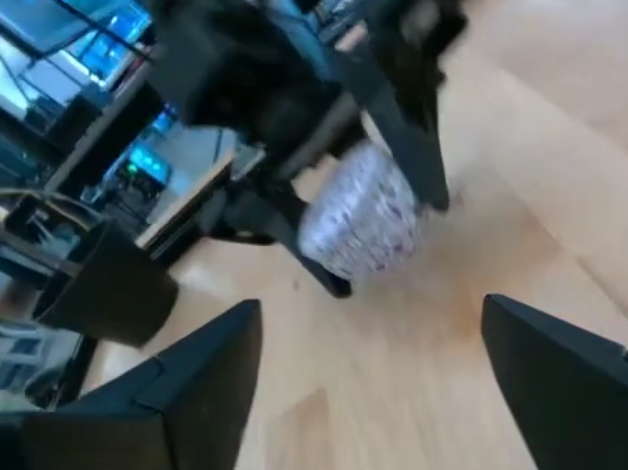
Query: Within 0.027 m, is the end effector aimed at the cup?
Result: Yes.
